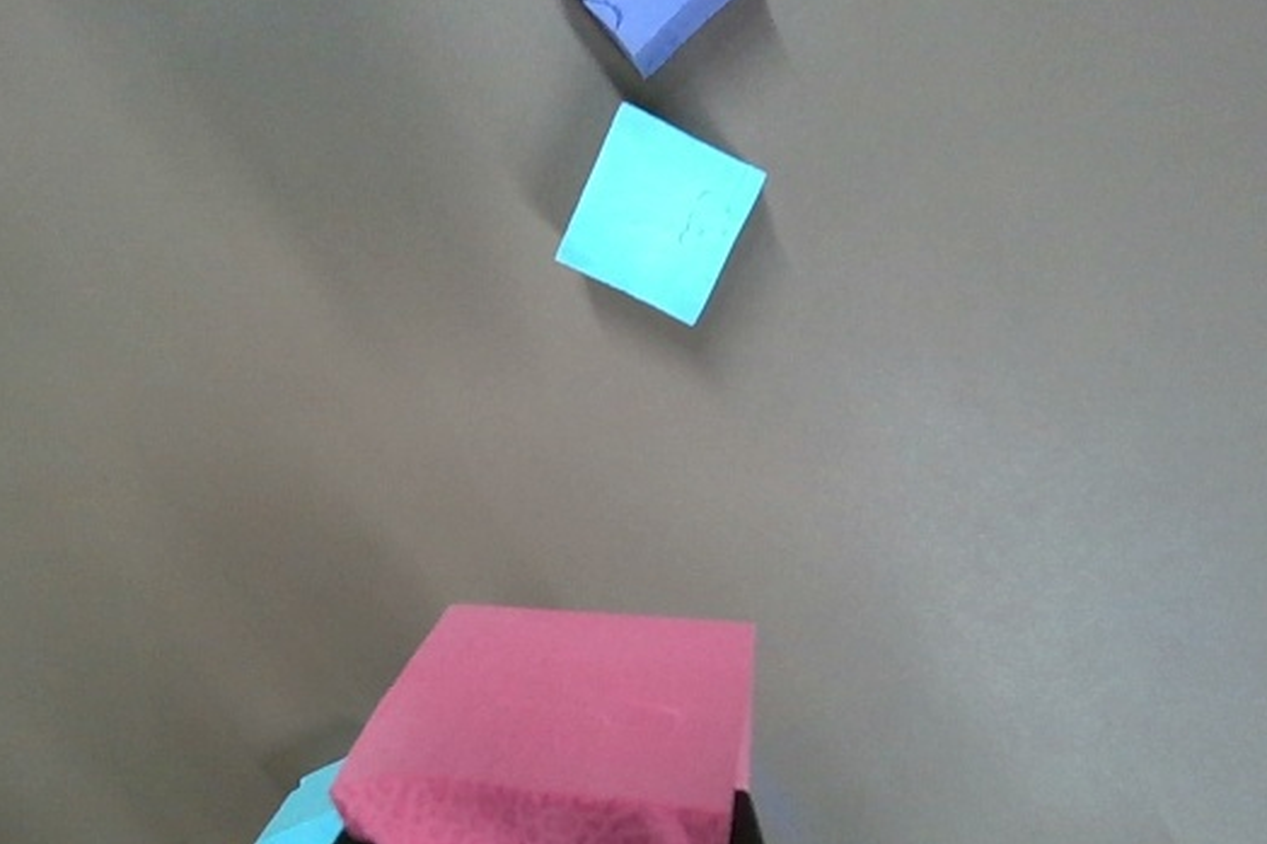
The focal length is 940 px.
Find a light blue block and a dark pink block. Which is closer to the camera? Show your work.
Light blue block: at (666, 201), depth ≈ 34.4 cm
Dark pink block: at (542, 775), depth ≈ 12.8 cm
Depths: 12.8 < 34.4
Closer to the camera: dark pink block
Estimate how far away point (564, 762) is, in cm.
13.0
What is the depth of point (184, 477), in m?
0.459
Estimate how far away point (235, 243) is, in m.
0.421
